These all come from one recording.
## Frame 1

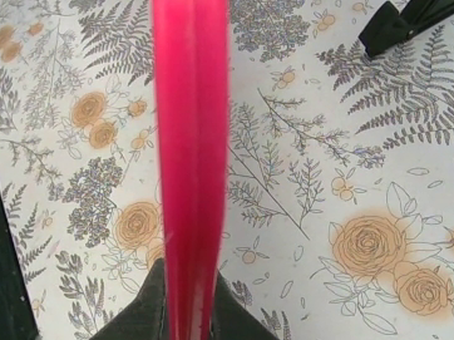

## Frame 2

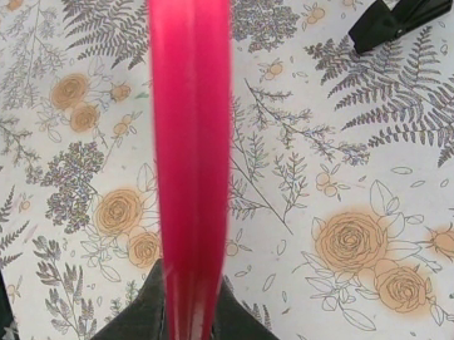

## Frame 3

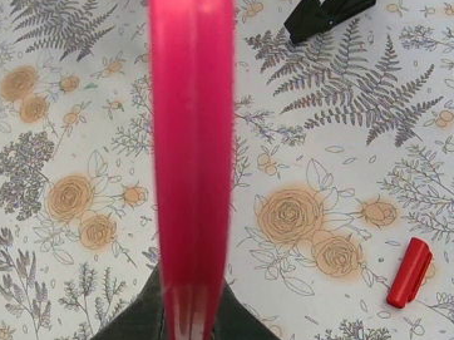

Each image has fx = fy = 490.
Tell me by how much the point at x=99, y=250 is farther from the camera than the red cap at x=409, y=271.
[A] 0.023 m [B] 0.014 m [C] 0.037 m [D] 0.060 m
D
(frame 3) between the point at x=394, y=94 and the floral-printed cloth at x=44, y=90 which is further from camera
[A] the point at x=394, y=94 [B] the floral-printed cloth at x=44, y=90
B
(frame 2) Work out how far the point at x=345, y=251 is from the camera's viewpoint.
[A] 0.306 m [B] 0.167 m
A
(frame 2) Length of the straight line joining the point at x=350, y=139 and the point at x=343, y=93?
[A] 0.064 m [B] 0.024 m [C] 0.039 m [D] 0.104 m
C
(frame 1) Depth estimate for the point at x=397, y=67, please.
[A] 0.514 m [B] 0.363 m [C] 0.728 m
B
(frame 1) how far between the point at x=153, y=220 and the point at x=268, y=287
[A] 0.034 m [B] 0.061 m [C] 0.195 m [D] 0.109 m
D
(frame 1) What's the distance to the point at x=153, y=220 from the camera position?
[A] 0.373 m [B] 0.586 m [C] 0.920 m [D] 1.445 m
A
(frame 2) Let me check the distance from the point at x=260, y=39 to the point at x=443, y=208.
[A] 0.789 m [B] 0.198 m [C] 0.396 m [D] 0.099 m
B
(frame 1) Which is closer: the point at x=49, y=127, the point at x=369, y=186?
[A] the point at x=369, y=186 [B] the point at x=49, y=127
A
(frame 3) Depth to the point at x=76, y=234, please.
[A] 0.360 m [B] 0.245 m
A
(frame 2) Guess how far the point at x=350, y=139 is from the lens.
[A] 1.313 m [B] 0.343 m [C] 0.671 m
B
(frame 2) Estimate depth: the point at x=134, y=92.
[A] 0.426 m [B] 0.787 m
A
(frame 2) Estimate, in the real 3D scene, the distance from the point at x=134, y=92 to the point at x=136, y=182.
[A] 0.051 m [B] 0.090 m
B
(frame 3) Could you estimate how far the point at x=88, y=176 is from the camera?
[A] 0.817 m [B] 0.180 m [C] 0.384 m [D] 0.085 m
C
